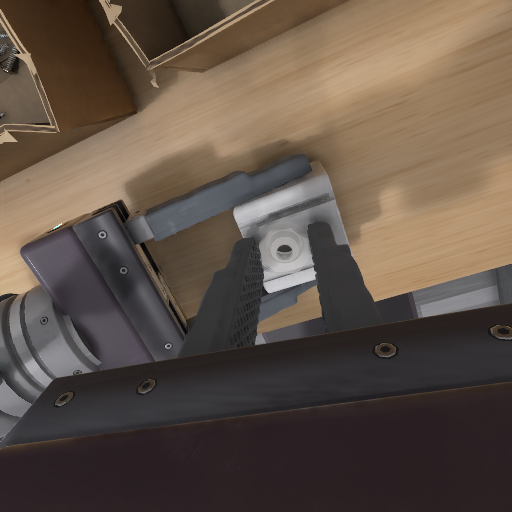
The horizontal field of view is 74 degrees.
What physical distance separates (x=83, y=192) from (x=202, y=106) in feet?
0.36

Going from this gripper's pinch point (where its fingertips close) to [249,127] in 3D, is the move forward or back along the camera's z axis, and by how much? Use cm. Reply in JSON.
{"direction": "forward", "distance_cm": 3.9}

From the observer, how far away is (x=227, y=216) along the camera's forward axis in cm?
25.0

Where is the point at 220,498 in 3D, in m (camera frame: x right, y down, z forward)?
(-0.005, 0.033, 0.047)

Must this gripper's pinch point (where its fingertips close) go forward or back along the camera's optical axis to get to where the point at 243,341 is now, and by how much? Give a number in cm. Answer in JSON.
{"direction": "back", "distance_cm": 6.9}

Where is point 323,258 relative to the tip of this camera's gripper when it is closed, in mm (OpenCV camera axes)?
(11, 4, -51)

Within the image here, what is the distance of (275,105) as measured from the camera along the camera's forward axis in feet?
0.71

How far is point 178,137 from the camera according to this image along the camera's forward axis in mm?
230

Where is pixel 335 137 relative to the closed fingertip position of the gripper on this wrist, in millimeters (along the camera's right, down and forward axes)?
(36, -75, 38)

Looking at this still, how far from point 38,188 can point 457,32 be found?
0.968 feet

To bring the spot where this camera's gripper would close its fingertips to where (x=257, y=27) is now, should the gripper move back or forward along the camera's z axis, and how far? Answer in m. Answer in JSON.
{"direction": "back", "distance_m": 0.025}

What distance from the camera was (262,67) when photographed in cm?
20.9

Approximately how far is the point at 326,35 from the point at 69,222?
0.18 m

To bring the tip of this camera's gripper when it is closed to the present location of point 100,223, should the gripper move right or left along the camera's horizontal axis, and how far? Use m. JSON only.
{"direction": "left", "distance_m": 0.092}

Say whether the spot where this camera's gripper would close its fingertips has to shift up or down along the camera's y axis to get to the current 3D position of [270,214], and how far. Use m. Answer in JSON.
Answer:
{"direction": "up", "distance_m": 0.020}

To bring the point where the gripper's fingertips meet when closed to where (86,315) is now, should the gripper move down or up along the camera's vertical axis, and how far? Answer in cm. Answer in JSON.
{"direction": "down", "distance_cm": 3.4}

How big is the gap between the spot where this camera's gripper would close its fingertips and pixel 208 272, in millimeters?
102

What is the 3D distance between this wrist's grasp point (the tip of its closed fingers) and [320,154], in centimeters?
8.3

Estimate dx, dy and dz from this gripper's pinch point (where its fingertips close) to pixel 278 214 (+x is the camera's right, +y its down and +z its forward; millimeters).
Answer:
(-3, -20, 2)

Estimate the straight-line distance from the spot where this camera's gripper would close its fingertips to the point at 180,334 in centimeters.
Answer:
7.6
